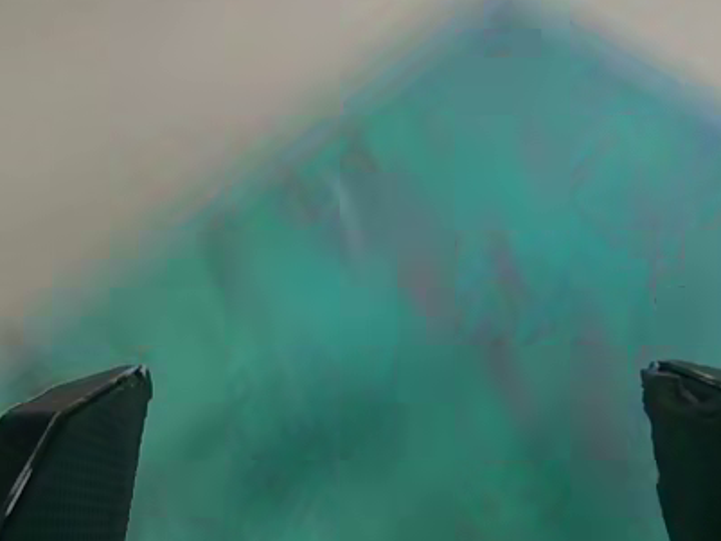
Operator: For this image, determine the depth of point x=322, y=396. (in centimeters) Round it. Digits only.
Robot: 19
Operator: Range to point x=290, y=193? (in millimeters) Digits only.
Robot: 244
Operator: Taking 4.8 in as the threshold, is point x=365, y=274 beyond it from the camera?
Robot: Yes.
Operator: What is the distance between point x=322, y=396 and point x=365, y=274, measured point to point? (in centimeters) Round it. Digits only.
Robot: 5
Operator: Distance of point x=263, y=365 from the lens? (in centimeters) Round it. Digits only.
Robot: 20
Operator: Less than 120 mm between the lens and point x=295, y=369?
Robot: No.
